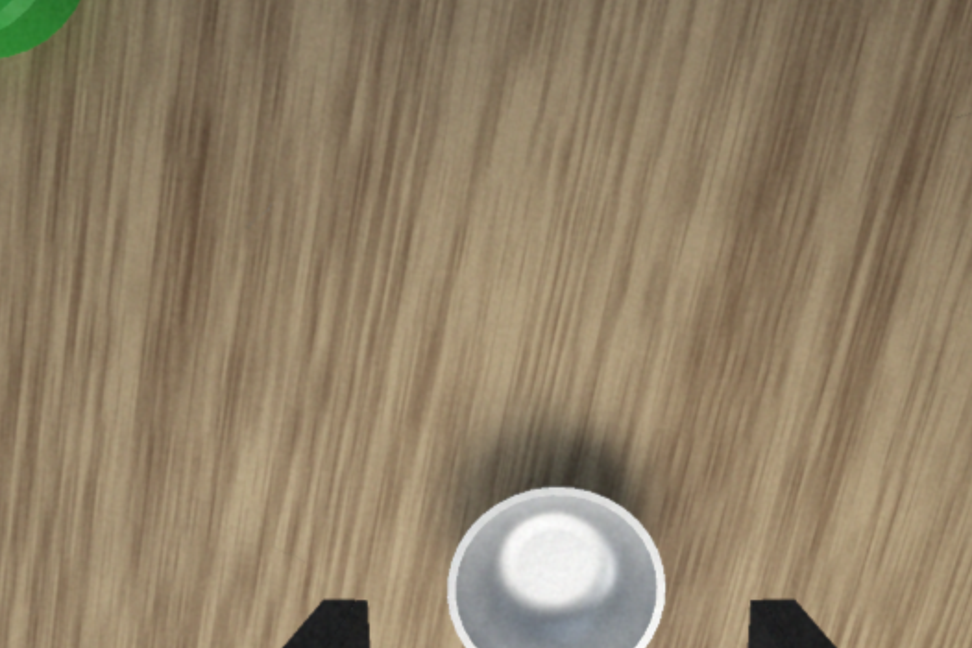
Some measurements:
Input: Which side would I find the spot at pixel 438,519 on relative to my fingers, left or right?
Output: left
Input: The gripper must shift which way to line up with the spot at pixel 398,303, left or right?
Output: left
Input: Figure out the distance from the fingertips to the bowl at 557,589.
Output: 0.152 metres
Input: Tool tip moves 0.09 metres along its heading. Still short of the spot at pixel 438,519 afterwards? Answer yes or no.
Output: yes
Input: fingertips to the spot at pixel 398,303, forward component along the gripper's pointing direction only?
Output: 0.144 metres
